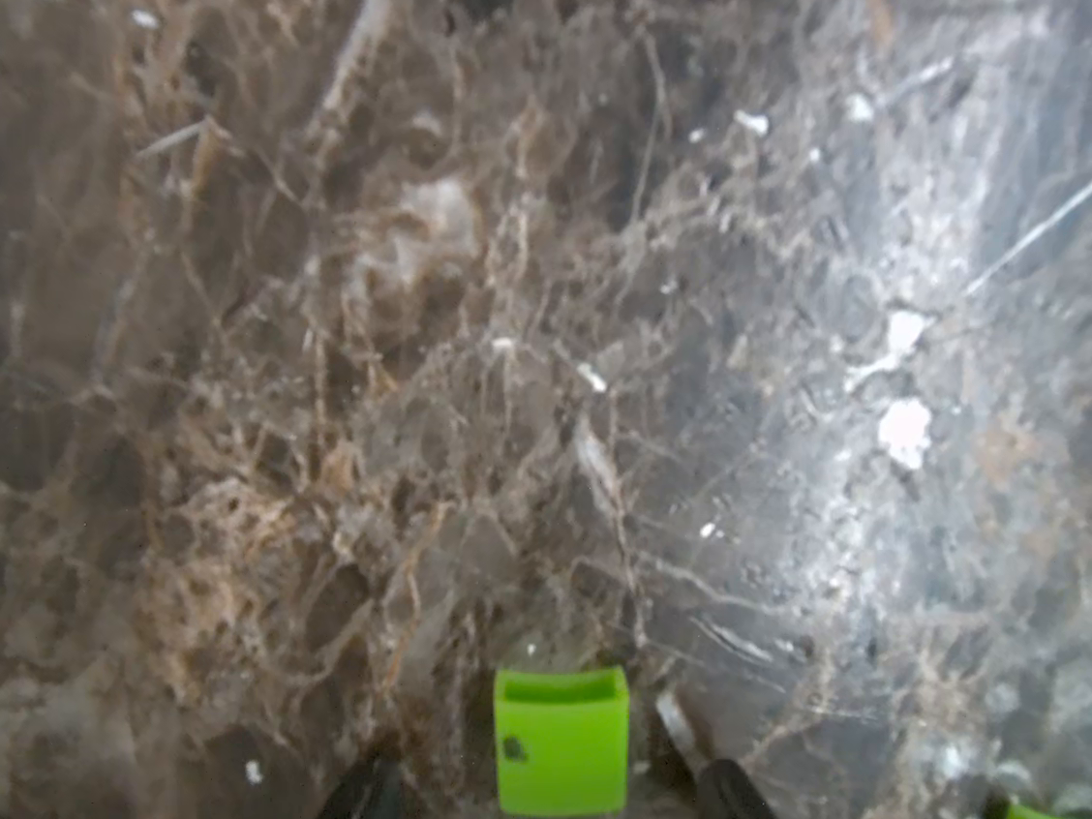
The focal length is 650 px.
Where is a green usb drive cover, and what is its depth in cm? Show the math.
Location: (560, 741)
Endpoints: (494, 744), (628, 741)
Apparent span = sqrt((628 - 494)^2 + (744 - 741)^2) = 134 px
Real span: about 1.8 cm
Distance from the camera = focal length * real span / apparent span = 650 * 1.8 / 134 = 8.7 cm
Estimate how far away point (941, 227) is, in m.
0.087
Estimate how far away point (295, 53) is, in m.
0.082
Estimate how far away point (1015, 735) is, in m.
0.099
